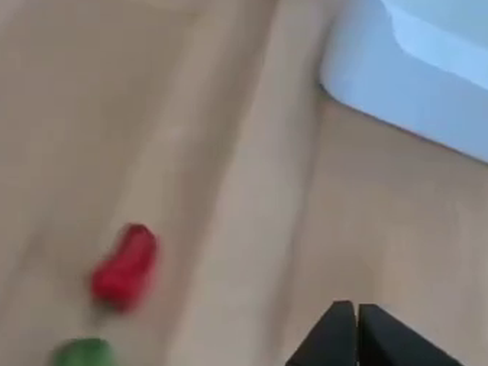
Query: The red pepper at (120, 278) would linger in the frame longest under a pan in which direction, left or right?
Result: left
Query: If the red pepper at (120, 278) were slid sideways to the nearer side edge of the photo, which edge would it reach, right or left?
Result: left
